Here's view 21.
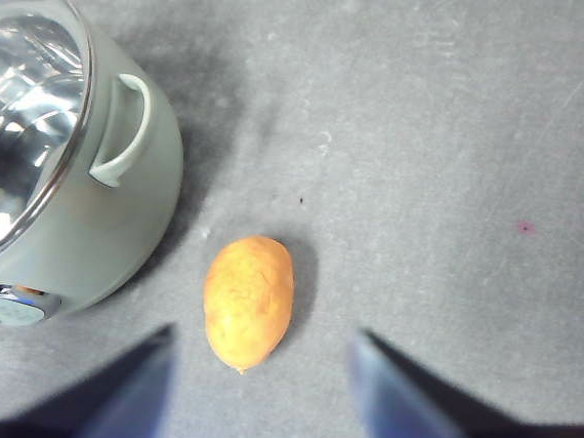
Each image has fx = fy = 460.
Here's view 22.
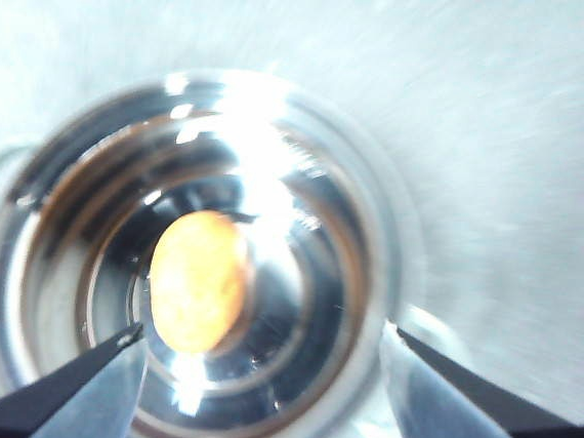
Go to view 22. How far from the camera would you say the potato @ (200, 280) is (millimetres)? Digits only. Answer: 266
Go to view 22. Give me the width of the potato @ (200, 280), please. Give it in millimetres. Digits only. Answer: 59
